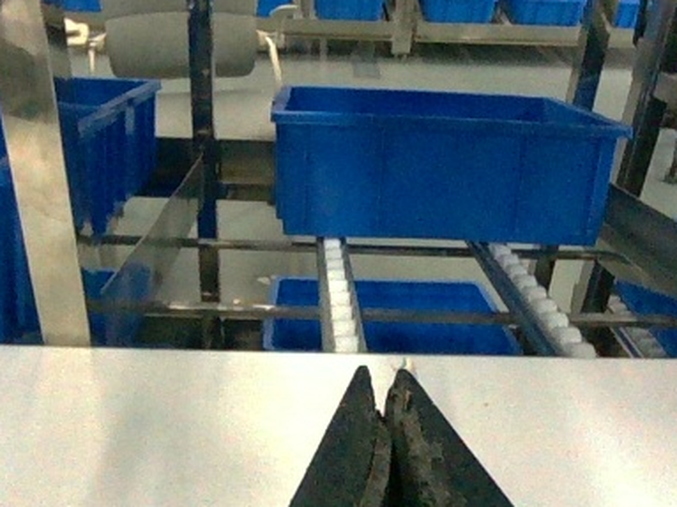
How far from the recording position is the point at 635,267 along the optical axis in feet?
3.276

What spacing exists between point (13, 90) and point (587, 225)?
79.7 centimetres

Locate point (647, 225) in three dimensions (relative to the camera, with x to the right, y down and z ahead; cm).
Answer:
(43.4, -4.1, 101.0)

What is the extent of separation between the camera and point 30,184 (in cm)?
47.6

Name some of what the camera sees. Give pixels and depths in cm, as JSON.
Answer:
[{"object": "table", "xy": [6, 495], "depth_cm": 42.9}]

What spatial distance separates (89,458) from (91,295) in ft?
0.430

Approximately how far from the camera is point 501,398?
0.529m

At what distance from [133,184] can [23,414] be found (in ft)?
2.163

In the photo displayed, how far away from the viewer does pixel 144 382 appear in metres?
0.517

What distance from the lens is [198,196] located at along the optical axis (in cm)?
115.5

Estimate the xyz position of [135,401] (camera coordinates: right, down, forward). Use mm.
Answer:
(-144, 105, 501)

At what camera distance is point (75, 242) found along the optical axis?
0.501 metres

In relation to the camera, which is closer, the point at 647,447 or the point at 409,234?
the point at 647,447

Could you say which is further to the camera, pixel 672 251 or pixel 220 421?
pixel 672 251

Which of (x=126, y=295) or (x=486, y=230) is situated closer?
(x=126, y=295)

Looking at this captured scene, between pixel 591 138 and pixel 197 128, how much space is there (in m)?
0.625

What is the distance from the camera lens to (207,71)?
1155 millimetres

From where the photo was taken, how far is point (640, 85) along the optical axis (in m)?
1.162
